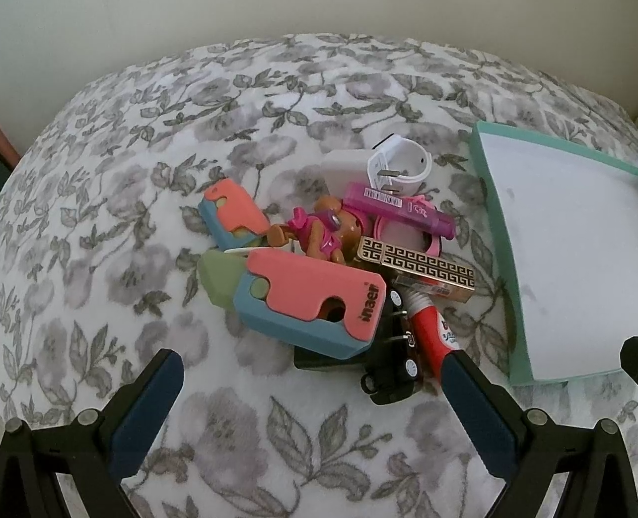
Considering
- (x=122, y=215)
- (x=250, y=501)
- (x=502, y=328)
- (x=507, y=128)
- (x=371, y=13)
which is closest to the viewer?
(x=250, y=501)

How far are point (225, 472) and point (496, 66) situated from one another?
23.51 inches

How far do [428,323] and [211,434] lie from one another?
0.158 metres

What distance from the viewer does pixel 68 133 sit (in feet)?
1.306

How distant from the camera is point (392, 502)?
0.458 feet

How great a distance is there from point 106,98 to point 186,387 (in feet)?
1.917

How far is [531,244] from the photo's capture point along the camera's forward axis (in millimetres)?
210

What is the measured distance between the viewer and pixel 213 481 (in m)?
0.152

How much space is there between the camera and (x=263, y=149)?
0.287 m

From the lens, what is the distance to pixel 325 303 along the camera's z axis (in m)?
0.136

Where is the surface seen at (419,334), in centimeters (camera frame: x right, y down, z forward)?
(6.1, 4.6, 17.6)

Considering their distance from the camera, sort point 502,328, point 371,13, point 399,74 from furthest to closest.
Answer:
1. point 371,13
2. point 399,74
3. point 502,328

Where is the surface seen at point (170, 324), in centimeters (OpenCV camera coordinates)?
(-11.2, 4.9, 20.9)

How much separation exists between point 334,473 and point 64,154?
0.581 m

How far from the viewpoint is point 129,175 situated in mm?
293

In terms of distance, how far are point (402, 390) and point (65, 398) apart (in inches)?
10.97

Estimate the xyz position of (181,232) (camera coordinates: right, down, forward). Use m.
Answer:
(-0.120, -0.024, 0.248)

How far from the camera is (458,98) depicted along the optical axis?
0.992ft

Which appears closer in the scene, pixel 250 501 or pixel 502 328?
pixel 250 501

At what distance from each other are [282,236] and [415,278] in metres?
0.084

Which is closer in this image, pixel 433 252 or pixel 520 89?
pixel 433 252

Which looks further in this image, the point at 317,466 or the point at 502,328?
the point at 502,328

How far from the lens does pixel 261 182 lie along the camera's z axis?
26.5 centimetres
